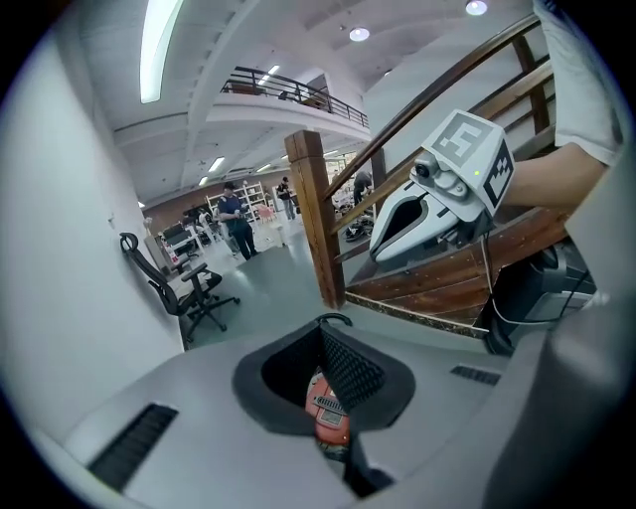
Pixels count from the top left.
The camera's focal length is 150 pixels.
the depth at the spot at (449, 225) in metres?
~0.12 m
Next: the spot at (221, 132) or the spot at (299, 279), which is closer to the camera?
The spot at (299, 279)
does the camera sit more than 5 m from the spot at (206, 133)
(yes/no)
No
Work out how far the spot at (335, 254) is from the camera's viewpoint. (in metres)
~1.03 m
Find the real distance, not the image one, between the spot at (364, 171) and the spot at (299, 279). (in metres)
~3.19 m
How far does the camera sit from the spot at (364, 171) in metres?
~3.41 m
